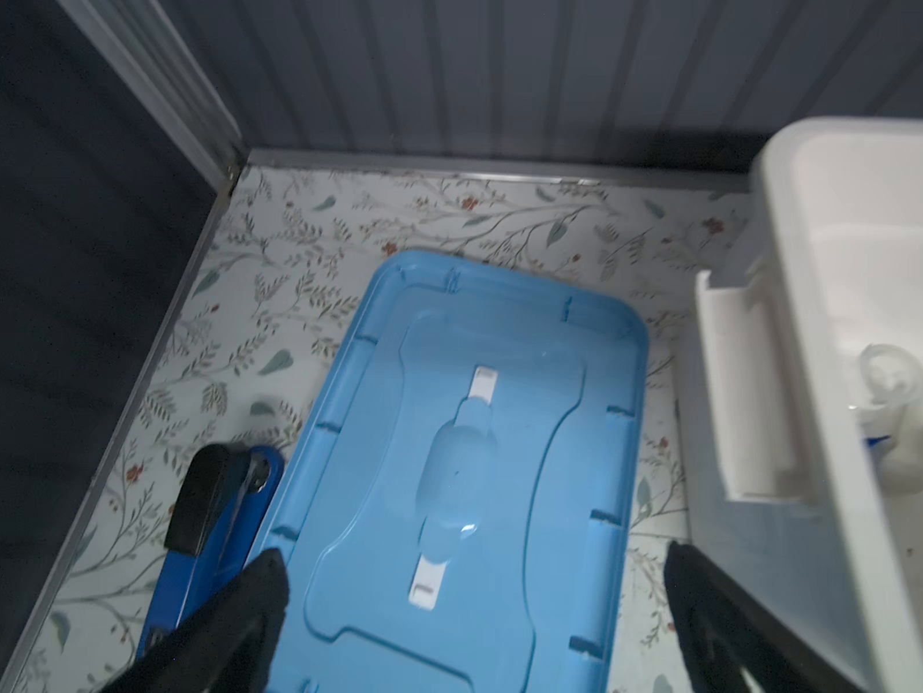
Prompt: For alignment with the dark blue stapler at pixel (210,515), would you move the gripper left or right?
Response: left

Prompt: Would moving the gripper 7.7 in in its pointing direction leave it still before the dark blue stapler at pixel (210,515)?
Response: nope

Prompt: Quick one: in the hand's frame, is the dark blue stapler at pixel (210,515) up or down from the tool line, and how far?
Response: down 4.5 in

